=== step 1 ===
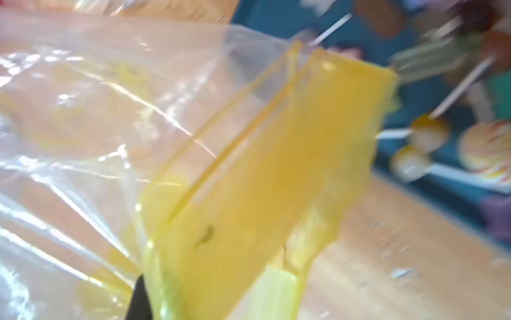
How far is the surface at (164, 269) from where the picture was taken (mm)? The estimated depth of the surface at (164, 269) from the camera is 89 millimeters.
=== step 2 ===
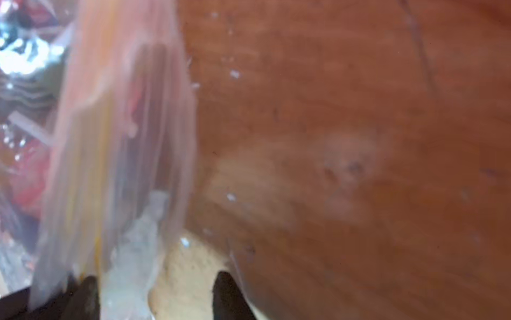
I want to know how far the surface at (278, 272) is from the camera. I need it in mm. In camera coordinates, the surface at (278, 272) has a depth of 100 millimeters.
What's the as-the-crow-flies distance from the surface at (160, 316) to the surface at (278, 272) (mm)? The estimated distance from the surface at (278, 272) to the surface at (160, 316) is 62 millimeters.
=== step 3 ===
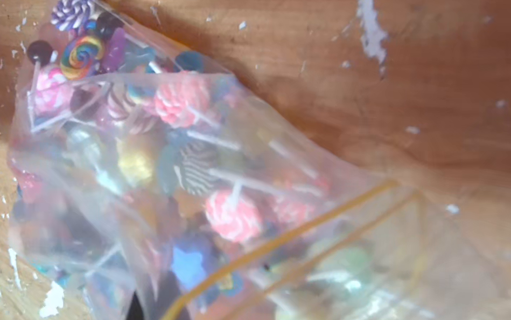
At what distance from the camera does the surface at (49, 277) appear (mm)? The camera is separated from the surface at (49, 277) by 236 millimeters.
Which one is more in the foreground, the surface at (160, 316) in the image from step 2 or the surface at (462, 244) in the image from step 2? Looking at the surface at (160, 316) in the image from step 2 and the surface at (462, 244) in the image from step 2, the camera sits closer to the surface at (462, 244) in the image from step 2.
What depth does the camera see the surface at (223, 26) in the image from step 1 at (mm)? In camera coordinates, the surface at (223, 26) in the image from step 1 has a depth of 248 millimeters.
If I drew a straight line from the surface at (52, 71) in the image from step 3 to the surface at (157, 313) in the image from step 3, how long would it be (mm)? In the real scene, the surface at (52, 71) in the image from step 3 and the surface at (157, 313) in the image from step 3 are separated by 131 millimeters, point to point.
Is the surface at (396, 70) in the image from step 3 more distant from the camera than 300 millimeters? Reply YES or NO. NO.
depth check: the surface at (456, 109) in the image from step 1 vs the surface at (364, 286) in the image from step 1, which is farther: When the surface at (456, 109) in the image from step 1 and the surface at (364, 286) in the image from step 1 are compared by camera distance, the farther is the surface at (364, 286) in the image from step 1.
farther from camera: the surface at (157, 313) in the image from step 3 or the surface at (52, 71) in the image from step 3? In terms of distance to the camera, between the surface at (157, 313) in the image from step 3 and the surface at (52, 71) in the image from step 3 the larger belongs to the surface at (52, 71) in the image from step 3.
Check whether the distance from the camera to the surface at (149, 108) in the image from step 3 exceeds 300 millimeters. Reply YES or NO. NO.
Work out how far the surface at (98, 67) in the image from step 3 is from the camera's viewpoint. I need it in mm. The surface at (98, 67) in the image from step 3 appears at a camera distance of 154 millimeters.
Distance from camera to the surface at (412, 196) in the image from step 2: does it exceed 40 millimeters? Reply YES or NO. YES.
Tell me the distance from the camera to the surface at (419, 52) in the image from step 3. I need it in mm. From the look of it, the surface at (419, 52) in the image from step 3 is 144 millimeters from the camera.
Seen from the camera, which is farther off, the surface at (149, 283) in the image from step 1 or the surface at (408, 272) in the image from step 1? Of the surface at (149, 283) in the image from step 1 and the surface at (408, 272) in the image from step 1, the one with the larger depth is the surface at (408, 272) in the image from step 1.
